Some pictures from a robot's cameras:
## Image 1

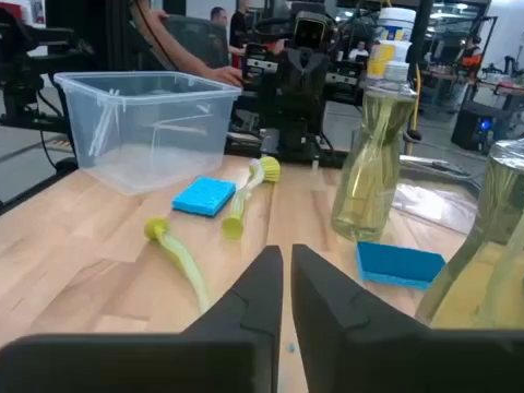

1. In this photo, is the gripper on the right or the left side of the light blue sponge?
left
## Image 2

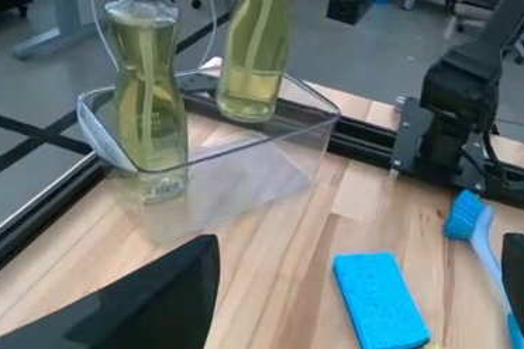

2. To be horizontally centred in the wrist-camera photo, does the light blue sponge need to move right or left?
left
